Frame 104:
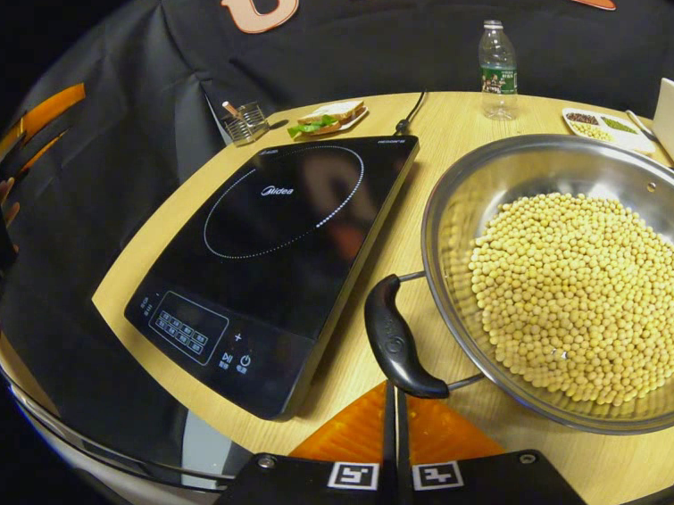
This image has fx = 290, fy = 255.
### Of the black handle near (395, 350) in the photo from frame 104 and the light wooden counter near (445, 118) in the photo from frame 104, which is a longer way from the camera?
the light wooden counter

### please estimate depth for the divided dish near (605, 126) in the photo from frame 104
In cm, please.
27.0cm

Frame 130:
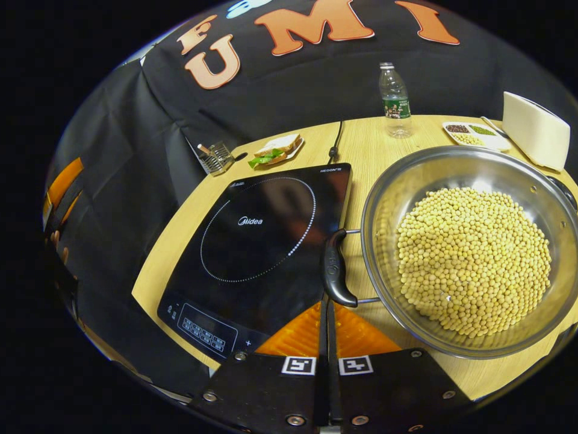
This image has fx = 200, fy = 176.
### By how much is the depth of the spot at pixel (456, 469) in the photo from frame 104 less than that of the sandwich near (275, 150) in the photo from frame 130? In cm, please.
39.2cm

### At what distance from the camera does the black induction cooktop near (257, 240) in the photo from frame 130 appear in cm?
24.2cm

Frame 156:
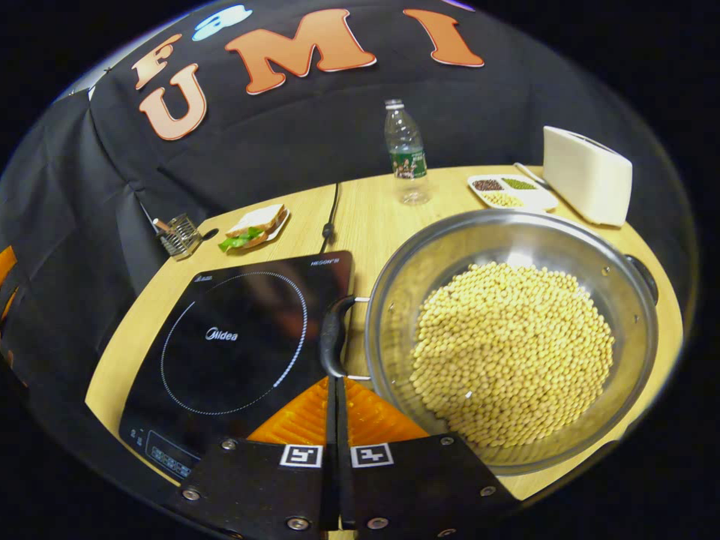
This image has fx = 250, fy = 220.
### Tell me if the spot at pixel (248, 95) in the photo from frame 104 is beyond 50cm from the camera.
yes

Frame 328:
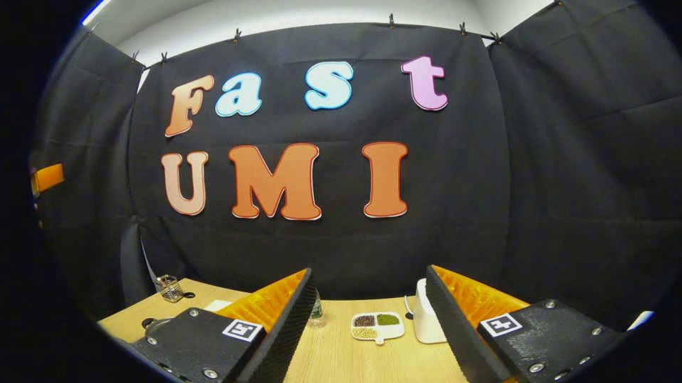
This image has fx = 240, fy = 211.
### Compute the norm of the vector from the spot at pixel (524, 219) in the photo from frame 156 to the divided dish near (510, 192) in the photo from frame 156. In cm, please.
20.3cm

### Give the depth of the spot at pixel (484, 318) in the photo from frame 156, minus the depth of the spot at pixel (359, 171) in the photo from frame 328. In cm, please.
-62.1cm

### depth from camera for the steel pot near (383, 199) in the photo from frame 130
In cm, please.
19.1cm

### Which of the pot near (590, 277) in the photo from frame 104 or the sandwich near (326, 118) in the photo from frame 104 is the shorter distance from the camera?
the pot

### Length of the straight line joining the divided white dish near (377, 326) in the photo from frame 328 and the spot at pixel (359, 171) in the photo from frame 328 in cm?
60.0cm

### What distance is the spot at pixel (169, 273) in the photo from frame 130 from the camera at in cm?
33.6cm

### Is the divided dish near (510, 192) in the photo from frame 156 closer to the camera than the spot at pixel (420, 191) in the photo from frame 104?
no

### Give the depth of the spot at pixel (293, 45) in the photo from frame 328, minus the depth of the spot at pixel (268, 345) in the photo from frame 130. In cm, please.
74.4cm

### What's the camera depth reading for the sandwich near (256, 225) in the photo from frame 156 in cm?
40.7cm

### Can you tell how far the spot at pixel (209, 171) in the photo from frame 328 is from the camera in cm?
85.6cm

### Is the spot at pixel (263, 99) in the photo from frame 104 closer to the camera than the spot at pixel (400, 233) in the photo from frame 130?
no

